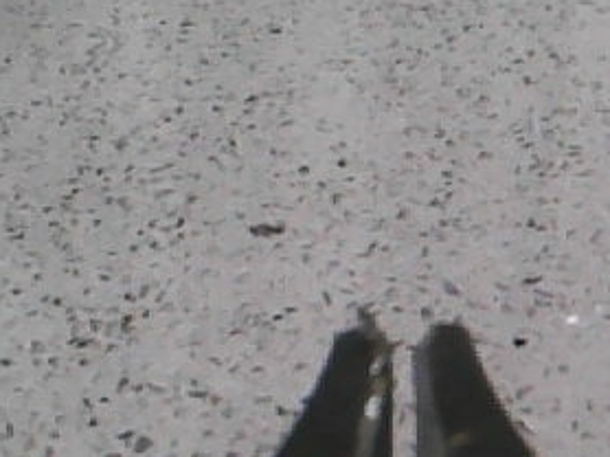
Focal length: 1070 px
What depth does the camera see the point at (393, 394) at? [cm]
Roughly 9.9 cm from the viewpoint.
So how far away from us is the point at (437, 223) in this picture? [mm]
Depth: 195 mm.
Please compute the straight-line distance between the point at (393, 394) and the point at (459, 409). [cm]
It's about 0.7 cm.
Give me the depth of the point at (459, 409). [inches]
3.7 in, roughly.
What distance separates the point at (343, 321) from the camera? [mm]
179 mm or so.
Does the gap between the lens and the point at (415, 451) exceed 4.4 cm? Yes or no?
yes
